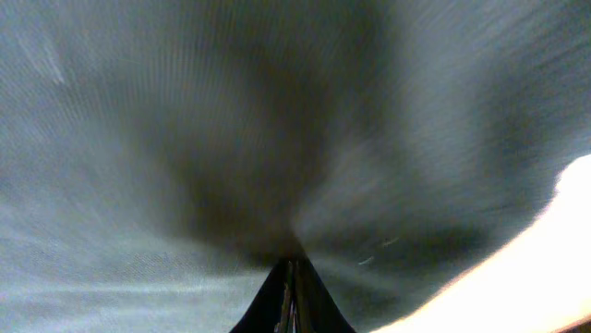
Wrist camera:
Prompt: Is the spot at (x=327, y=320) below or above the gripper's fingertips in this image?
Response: below

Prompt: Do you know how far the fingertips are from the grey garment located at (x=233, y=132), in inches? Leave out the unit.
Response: 2

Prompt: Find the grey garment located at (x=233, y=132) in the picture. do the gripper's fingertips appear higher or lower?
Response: lower

